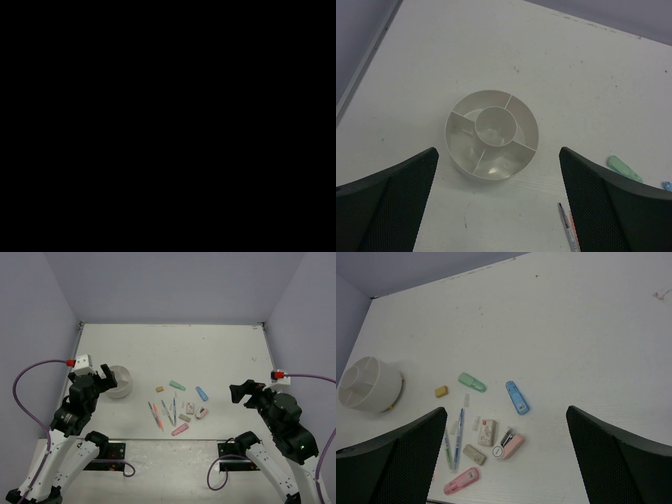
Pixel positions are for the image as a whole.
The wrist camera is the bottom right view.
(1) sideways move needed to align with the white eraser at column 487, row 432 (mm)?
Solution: Left 43 mm
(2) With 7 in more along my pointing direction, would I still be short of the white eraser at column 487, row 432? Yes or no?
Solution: No
